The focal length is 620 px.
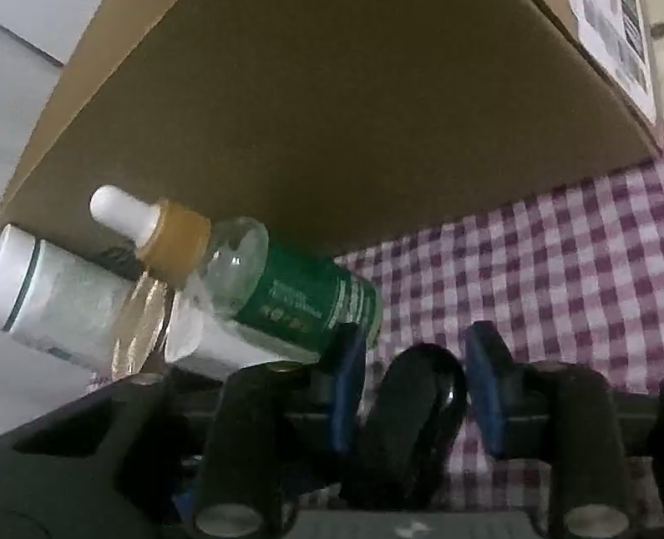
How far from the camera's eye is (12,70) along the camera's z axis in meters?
1.126

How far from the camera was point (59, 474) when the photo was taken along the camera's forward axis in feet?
0.216

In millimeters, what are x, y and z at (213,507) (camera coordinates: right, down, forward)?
(-13, 26, 64)

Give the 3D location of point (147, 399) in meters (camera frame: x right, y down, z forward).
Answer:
(-0.027, 0.019, 0.088)

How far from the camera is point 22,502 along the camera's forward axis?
0.197 feet

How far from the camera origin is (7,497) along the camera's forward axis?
6.0 cm

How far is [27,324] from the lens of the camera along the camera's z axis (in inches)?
11.64

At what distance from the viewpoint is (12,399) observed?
113.2cm

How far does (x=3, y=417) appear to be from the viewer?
111.7 cm

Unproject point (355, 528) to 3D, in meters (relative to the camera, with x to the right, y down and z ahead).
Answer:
(0.002, 0.026, 0.060)

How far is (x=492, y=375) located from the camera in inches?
4.12

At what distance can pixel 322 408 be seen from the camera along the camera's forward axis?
9.8 cm
